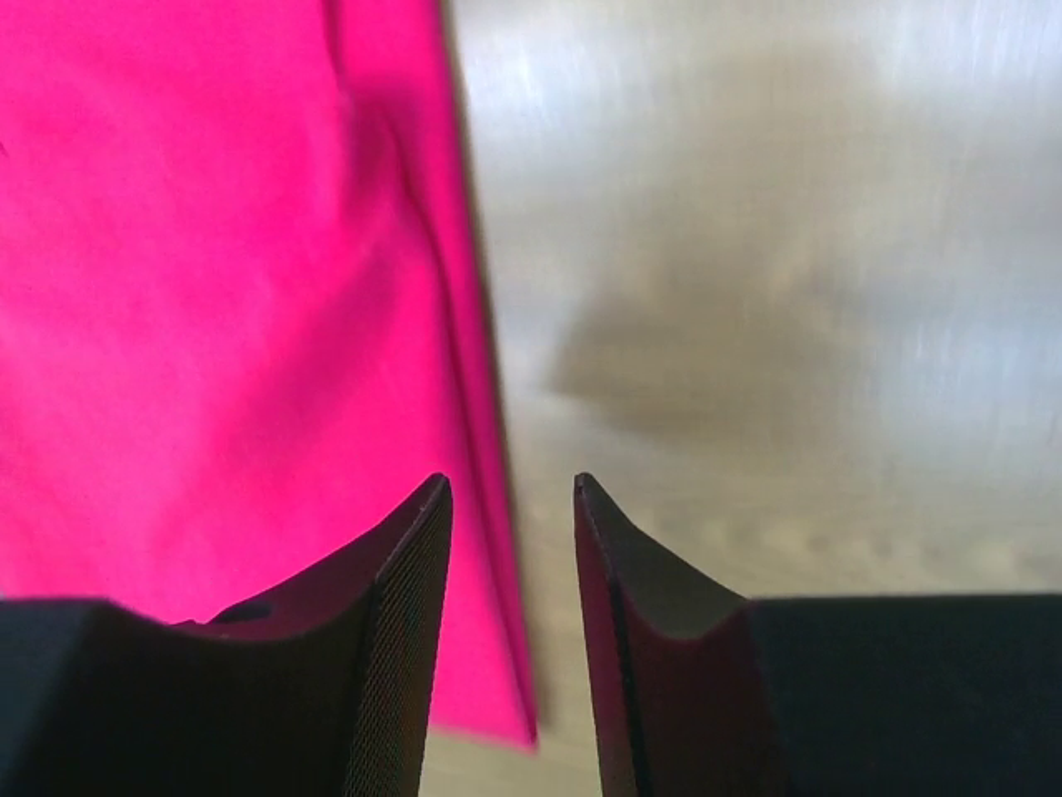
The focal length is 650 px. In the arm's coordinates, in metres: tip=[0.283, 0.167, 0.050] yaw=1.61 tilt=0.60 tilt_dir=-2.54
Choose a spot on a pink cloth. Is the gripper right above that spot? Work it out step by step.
Pink cloth: at (244, 357)
Where the gripper would land: (559, 427)
Offset right in the image ≈ -0.095 m
Offset up in the image ≈ 0.015 m
Image right, in the arm's axes = (cos(yaw), sin(yaw)) = (cos(1.61), sin(1.61)) = (-0.039, 0.999)
Image up, in the arm's axes = (-sin(yaw), cos(yaw)) = (-0.999, -0.039)
Move = offset right * image right + offset up * image up = -0.095 * (-0.039, 0.999) + 0.015 * (-0.999, -0.039) = (-0.011, -0.095) m
Target = tip + move = (0.283, 0.167) + (-0.011, -0.095) = (0.272, 0.072) m
Distance to move = sqrt((-0.011)^2 + (-0.095)^2) = 0.096 m
Lined up (within 0.02 m)? 0.096 >= 0.02, so no
